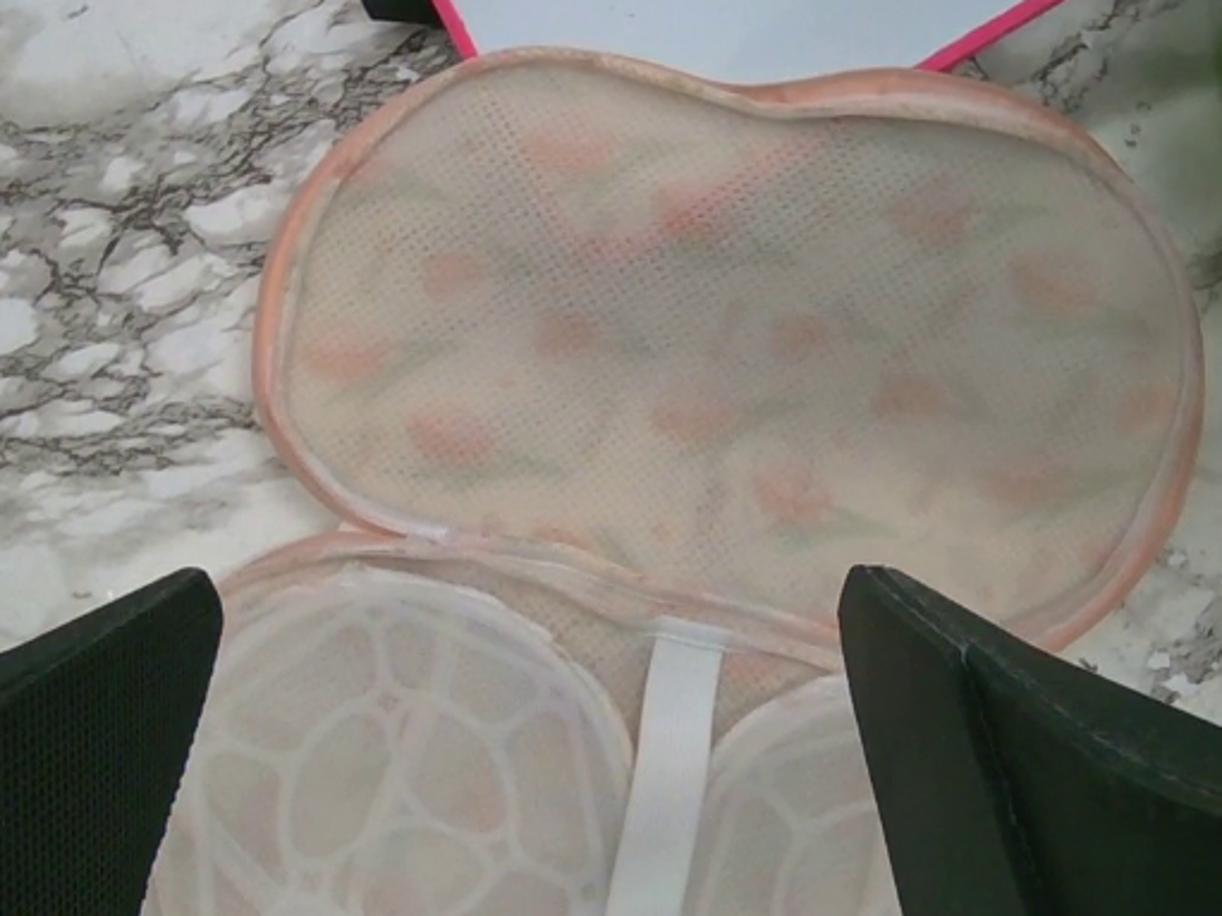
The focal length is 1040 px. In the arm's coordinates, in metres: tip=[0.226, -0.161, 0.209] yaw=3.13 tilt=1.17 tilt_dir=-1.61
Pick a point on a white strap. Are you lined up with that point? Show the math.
White strap: at (663, 809)
Spot straight below the gripper: (511, 688)
Error right in the picture ≈ 0.046 m
Error up in the picture ≈ -0.035 m
Picture right, in the arm's axes = (cos(yaw), sin(yaw)) = (cos(3.13), sin(3.13)) = (-1.000, 0.012)
Picture up, in the arm's axes = (-sin(yaw), cos(yaw)) = (-0.012, -1.000)
Move = error right · picture right + error up · picture up = 0.046 · (-1.000, 0.012) + (-0.035) · (-0.012, -1.000) = (-0.046, 0.036) m
Target = tip + move = (0.226, -0.161) + (-0.046, 0.036) = (0.180, -0.125) m
Distance to move = √((-0.046)² + 0.036²) = 0.058 m
Lined up (within 0.02 m)? 0.058 ≥ 0.02, so no
